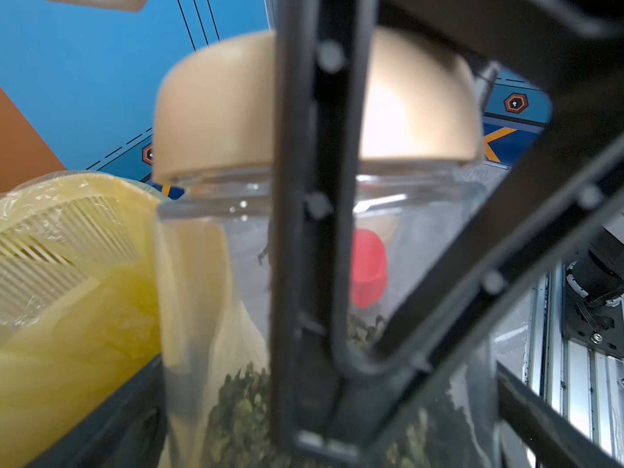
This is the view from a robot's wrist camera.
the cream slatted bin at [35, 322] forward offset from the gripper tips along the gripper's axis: 12.3 centimeters.
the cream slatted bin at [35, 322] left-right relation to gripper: Left.
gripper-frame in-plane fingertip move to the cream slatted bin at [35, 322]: 25.3 centimeters left, 11.9 centimeters down.
